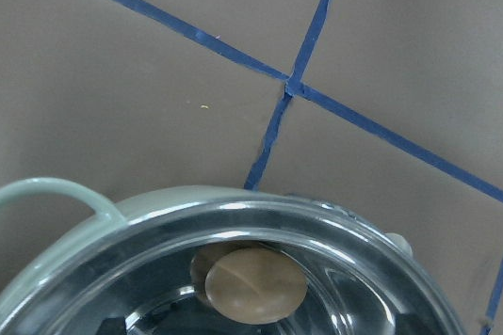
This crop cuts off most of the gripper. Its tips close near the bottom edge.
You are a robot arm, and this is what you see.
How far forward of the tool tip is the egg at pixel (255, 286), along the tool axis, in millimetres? roughly 90 millimetres
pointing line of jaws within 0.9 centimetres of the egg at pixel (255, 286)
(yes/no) no
